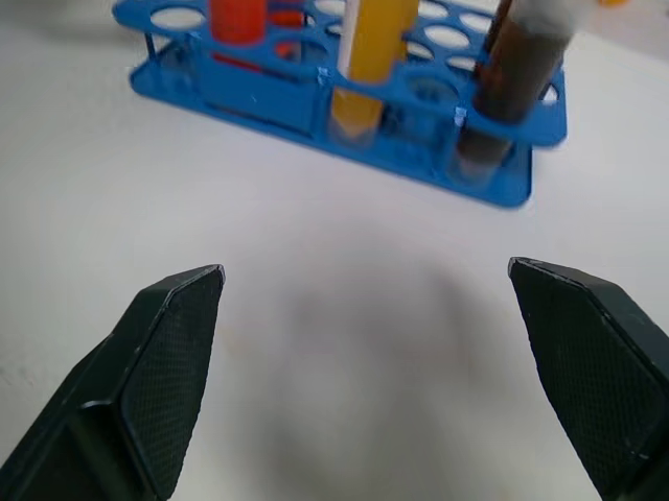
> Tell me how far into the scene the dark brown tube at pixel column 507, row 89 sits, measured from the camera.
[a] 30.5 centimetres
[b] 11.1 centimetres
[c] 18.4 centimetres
c
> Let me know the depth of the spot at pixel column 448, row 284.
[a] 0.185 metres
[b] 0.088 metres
a
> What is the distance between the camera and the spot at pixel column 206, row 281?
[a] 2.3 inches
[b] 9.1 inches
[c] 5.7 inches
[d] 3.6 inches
d
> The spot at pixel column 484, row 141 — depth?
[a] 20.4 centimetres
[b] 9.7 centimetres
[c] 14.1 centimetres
a
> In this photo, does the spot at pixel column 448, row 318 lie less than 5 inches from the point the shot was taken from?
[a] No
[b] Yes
a
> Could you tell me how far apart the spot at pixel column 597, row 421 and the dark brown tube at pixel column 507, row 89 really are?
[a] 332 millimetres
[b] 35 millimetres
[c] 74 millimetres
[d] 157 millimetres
d
